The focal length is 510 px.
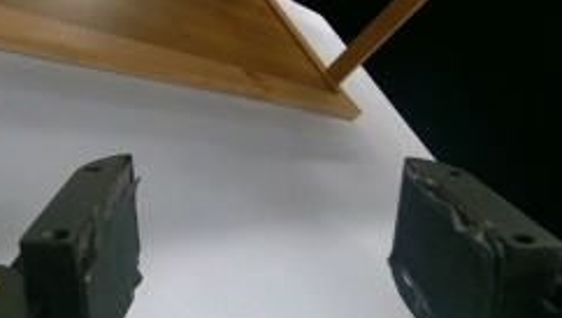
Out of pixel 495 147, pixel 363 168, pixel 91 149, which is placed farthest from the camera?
pixel 495 147

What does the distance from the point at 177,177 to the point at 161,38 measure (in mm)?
120

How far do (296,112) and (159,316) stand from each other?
0.26 meters

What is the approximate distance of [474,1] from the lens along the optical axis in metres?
1.26

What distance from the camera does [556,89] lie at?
1162 millimetres

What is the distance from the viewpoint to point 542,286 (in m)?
0.08

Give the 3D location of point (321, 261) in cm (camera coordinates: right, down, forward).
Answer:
(2.2, 5.8, 28.6)

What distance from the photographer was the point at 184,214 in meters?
0.23

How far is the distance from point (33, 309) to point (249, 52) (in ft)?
1.19

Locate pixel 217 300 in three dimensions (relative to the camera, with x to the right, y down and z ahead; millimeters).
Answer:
(-27, 60, 206)

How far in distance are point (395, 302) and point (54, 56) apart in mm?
240

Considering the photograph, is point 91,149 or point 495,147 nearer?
point 91,149

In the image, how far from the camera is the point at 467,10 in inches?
49.74

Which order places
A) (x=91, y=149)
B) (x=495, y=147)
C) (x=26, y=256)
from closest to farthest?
(x=26, y=256) → (x=91, y=149) → (x=495, y=147)

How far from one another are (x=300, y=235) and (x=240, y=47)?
18.0 cm

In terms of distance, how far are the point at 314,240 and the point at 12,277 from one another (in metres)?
0.24

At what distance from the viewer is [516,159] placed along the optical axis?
119.7 centimetres

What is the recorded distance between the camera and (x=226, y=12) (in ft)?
1.43

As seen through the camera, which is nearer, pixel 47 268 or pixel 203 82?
pixel 47 268

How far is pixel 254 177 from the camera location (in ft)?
0.97

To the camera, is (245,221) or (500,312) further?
(245,221)

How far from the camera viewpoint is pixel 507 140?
1209mm

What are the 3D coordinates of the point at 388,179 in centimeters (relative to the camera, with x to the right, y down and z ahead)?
(9.4, 1.9, 45.6)
